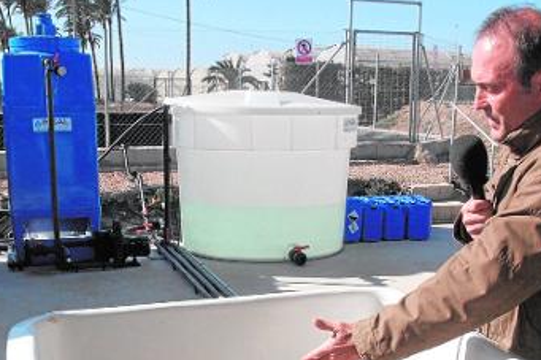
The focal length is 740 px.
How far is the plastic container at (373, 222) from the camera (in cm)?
635.5
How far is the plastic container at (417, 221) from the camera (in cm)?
643.4
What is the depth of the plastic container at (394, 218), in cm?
639.1
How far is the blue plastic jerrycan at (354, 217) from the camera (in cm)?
630.1
